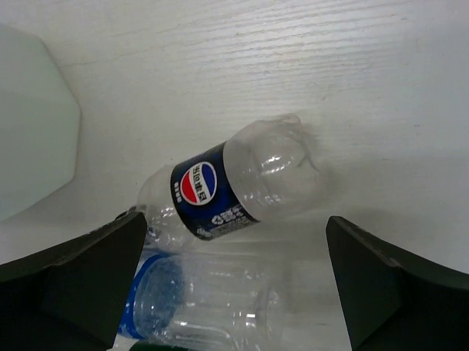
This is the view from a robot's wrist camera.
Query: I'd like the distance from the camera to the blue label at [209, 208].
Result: 179mm
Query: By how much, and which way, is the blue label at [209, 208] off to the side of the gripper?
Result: Left 17mm
